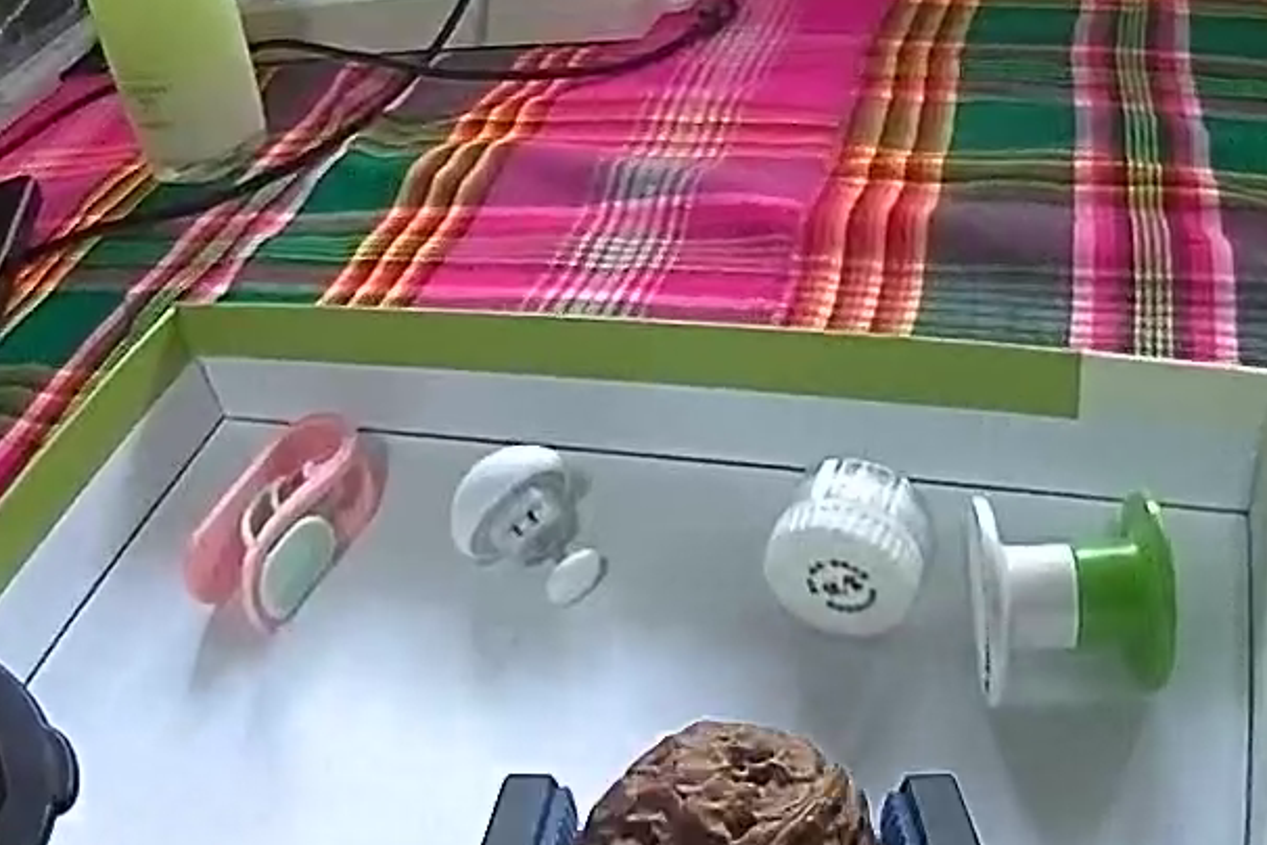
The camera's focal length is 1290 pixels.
(1) In a horizontally flipped, selfie-style version of this photo, is the pink clip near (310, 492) on the left or right?
Solution: Right.
(2) Would pulling the pink clip to the right bring it closer to the centre of the photo?
Solution: Yes.
